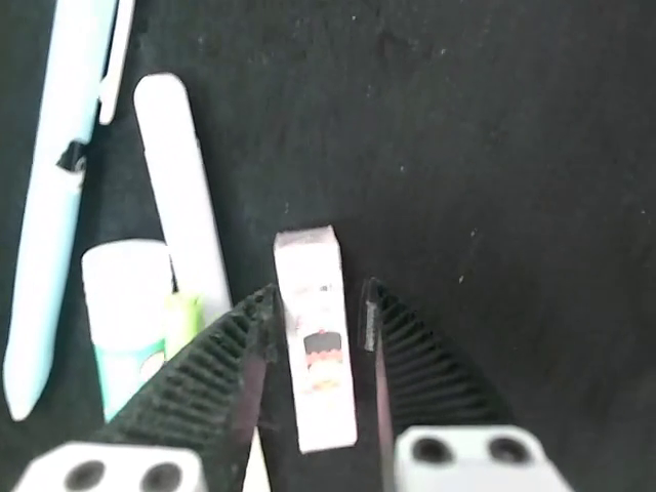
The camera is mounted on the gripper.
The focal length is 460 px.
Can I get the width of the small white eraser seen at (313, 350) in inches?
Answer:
0.6
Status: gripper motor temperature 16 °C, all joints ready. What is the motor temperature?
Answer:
The gripper motor temperature is 16 °C.
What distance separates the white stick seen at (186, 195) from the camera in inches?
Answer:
4.7
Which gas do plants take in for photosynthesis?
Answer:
Carbon dioxide
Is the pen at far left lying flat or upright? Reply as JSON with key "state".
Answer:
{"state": "lying flat"}
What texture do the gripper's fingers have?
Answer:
The gripper's fingers have a ridged texture.
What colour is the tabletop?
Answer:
The tabletop is black.
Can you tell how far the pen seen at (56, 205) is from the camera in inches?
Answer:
4.8
